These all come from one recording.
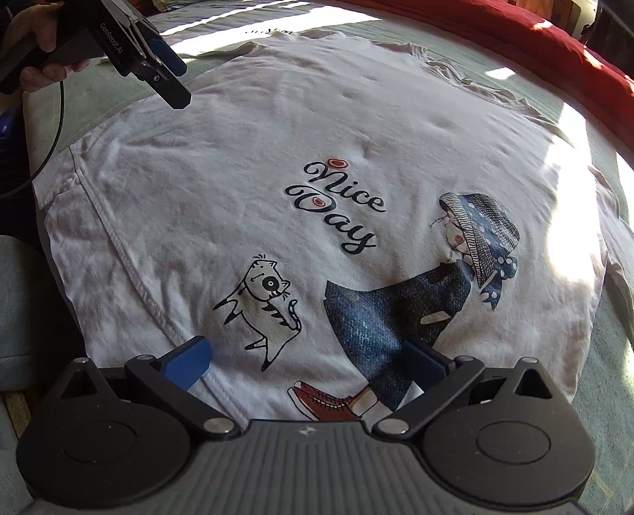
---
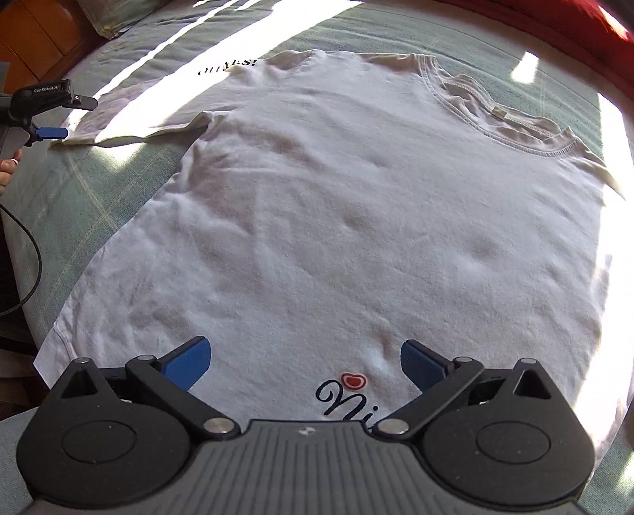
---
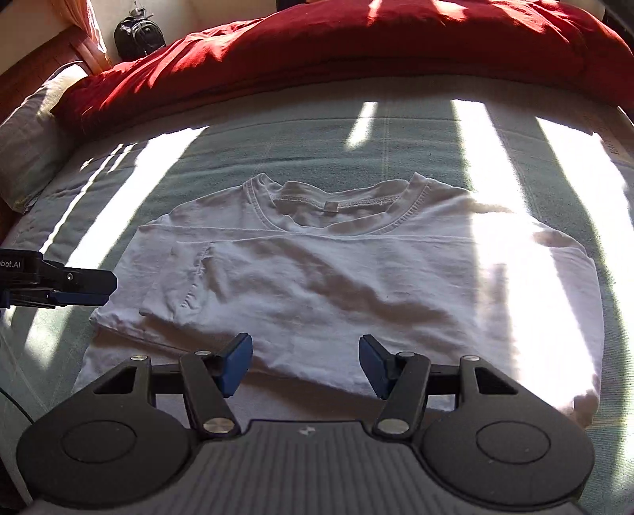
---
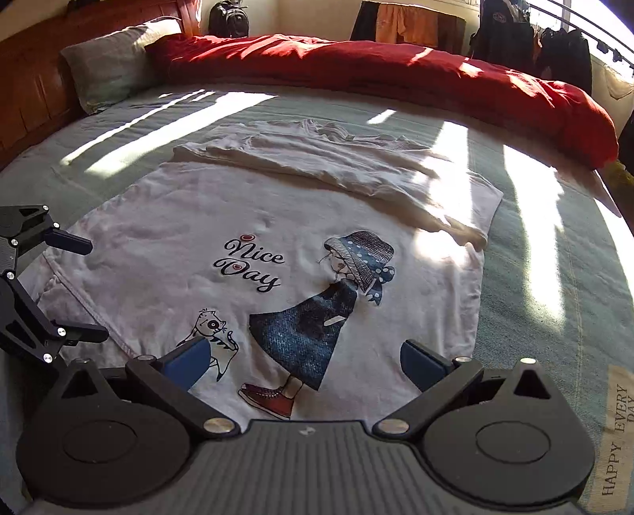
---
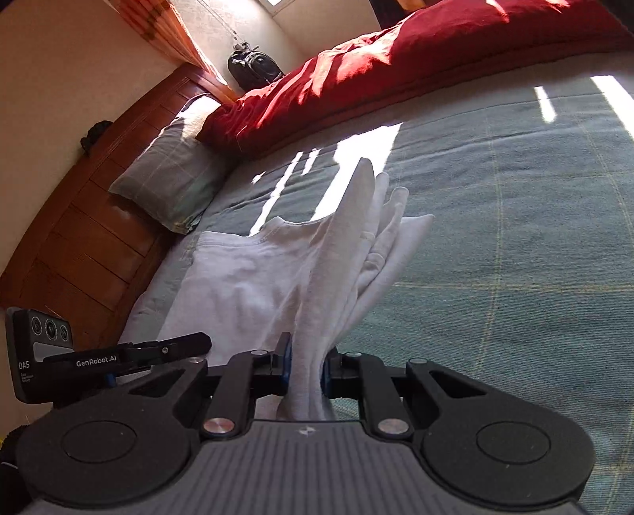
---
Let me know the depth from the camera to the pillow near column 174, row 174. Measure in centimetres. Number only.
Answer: 101.1
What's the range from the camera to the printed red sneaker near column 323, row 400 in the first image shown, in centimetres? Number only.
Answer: 13.1
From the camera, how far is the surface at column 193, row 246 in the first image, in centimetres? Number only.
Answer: 17.0
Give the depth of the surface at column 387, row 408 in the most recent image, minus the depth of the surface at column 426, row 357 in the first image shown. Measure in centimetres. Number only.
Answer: -4.4
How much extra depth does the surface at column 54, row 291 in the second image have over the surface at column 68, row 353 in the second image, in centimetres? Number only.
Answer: 3.3
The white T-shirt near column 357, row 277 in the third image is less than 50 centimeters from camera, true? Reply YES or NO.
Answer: YES
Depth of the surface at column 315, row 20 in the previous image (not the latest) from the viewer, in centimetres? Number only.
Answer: 180.1
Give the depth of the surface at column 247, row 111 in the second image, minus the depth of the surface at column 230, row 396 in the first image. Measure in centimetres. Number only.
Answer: 12.7
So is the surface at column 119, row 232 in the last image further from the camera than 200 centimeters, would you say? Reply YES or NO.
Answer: NO
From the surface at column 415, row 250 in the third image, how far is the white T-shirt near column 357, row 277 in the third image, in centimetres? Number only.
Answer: 5.3
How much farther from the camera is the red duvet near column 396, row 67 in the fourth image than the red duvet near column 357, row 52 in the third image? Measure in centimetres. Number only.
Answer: 18.9
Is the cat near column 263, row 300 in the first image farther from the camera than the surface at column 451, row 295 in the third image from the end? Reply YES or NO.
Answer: NO
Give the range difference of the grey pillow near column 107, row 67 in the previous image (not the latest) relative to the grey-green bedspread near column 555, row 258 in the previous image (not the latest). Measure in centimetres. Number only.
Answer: 52.5
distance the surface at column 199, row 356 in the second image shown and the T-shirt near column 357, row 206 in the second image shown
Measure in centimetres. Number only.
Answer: 14.5
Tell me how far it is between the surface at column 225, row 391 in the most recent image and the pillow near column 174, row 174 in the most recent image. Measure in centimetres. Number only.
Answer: 113.5
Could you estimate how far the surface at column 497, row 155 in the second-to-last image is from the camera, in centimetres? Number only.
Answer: 45.2
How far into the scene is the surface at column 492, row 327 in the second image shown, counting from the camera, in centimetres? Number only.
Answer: 16.0
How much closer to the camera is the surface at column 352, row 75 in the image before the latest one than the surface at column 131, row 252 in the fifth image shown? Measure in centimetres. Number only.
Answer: 32.7
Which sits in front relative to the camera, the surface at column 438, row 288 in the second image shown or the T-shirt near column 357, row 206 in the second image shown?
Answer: surface at column 438, row 288 in the second image shown
